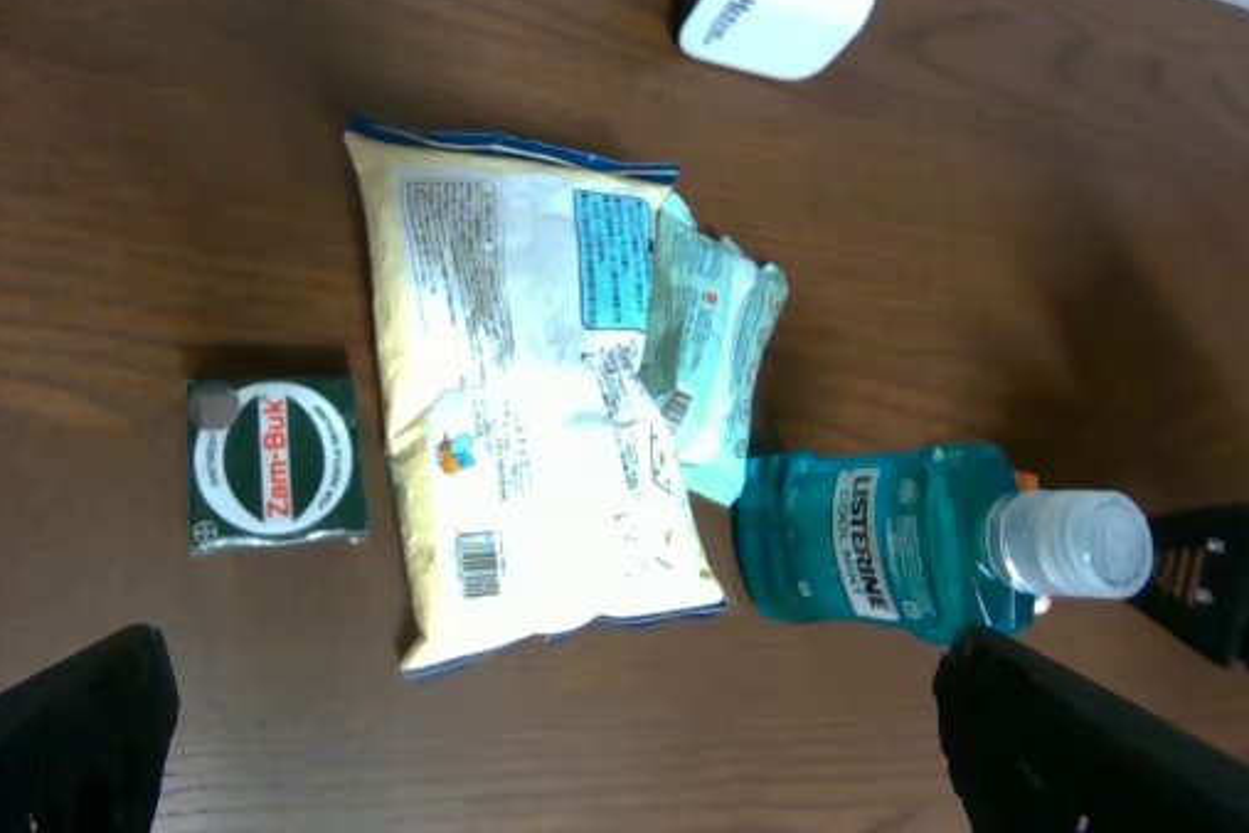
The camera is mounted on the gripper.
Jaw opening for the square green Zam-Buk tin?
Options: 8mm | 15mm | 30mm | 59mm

59mm

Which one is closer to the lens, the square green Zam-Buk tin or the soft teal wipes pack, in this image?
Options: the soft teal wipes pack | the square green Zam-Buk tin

the square green Zam-Buk tin

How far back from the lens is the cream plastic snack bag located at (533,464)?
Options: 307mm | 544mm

307mm

